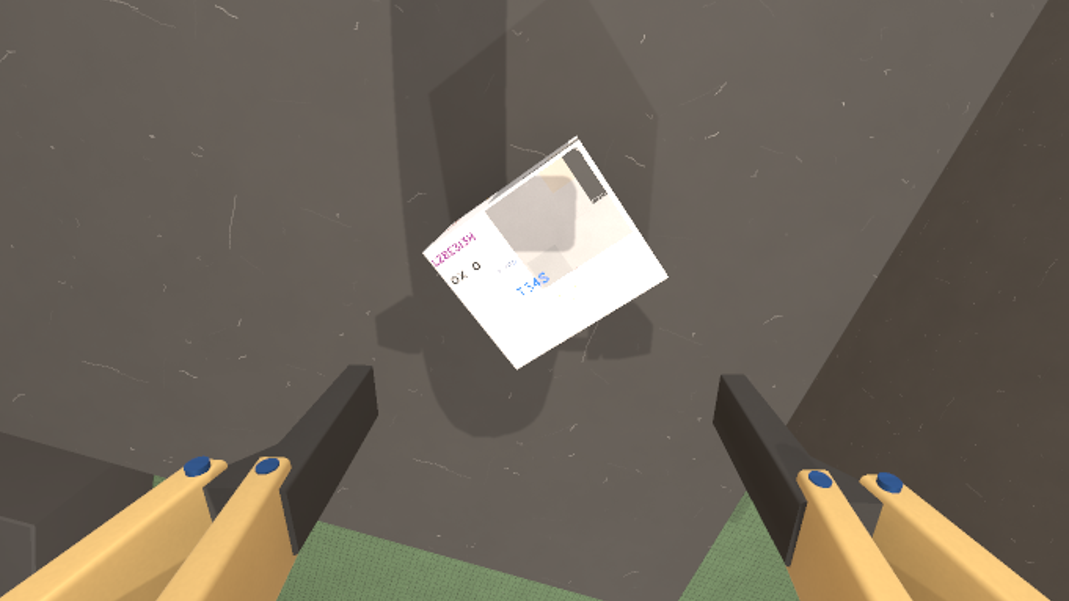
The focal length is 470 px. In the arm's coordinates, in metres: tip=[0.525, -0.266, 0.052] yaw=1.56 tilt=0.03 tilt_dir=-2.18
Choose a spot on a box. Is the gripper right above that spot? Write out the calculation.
Box: pixel (545, 256)
Where the gripper would land: (554, 266)
Gap right in the image ~ -0.005 m
Gap up in the image ~ 0.007 m
Image right, in the arm's axes = (cos(yaw), sin(yaw)) = (cos(1.56), sin(1.56)) = (0.011, 1.000)
Image up, in the arm's axes = (-sin(yaw), cos(yaw)) = (-1.000, 0.011)
Move = gap right * image right + gap up * image up = -0.005 * (0.011, 1.000) + 0.007 * (-1.000, 0.011) = (-0.007, -0.005) m
Target = tip + move = (0.525, -0.266) + (-0.007, -0.005) = (0.518, -0.271) m
Length of the move = sqrt((-0.007)**2 + (-0.005)**2) = 0.009 m
Lined up (within 0.02 m)? 0.009 < 0.02, so yes
